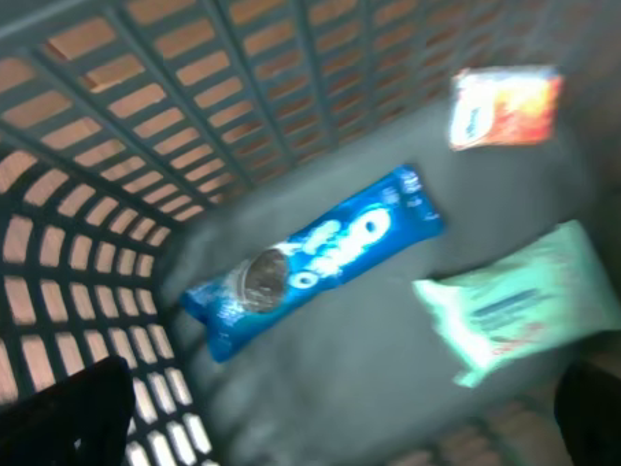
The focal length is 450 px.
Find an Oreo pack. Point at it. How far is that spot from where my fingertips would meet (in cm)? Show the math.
Where the fingertips would meet: at (337, 383), depth: about 9.5 cm
Oreo pack: at (311, 258), depth: about 33.4 cm
Forward = object depth - fingertip depth = 33.4 - 9.5 = 23.9 cm
Right of the fingertips: about -2.1 cm
Down from the fingertips: about -0.9 cm
Total distance = sqrt(forward^2 + right^2 + down^2) = sqrt(23.9^2 + (-2.1)^2 + (-0.9)^2) = 24.0 cm
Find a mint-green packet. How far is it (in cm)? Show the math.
Pixel: (518, 314)
Edges: (503, 260), (539, 352)
Apparent span = sqrt((539 - 503)^2 + (352 - 260)^2) = 99 px
Real span: about 7.0 cm
Distance from the camera = focal length * real span / apparent span = 450 * 7.0 / 99 = 31.8 cm
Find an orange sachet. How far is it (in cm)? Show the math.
Pixel: (506, 107)
Edges: (451, 110), (556, 103)
Apparent span = sqrt((556 - 451)^2 + (110 - 103)^2) = 105 px
Real span: about 8.1 cm
Distance from the camera = focal length * real span / apparent span = 450 * 8.1 / 105 = 34.7 cm
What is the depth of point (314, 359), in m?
0.342
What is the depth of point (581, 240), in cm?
34.0
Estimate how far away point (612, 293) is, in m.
0.330
